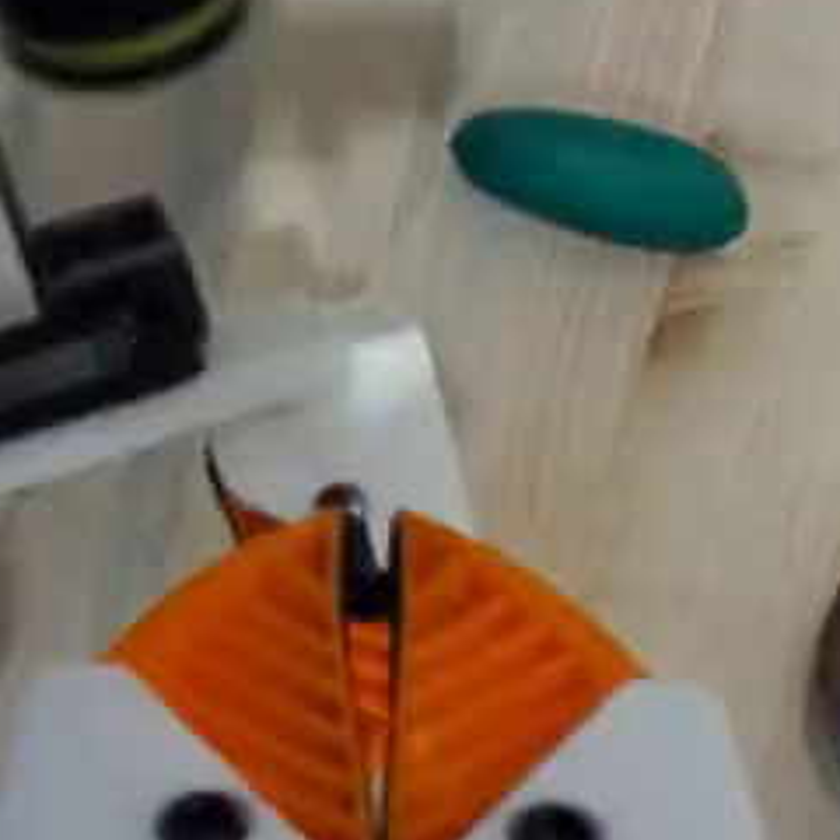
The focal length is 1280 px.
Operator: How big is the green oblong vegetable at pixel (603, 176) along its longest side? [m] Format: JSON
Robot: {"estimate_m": 0.089}
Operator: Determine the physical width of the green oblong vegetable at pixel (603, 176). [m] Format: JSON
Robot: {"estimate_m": 0.032}
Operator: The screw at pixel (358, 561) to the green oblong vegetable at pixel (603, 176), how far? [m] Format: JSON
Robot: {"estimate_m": 0.197}
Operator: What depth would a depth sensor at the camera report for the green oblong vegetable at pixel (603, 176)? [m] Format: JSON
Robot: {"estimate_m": 0.360}
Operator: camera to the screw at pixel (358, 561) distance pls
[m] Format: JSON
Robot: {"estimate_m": 0.207}
